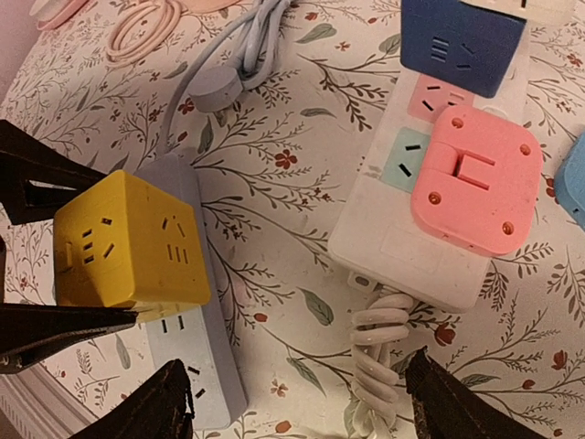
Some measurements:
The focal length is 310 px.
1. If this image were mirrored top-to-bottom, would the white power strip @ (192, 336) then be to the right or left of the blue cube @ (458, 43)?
left
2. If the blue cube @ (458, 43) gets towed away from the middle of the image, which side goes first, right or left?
right
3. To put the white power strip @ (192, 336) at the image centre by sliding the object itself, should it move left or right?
right
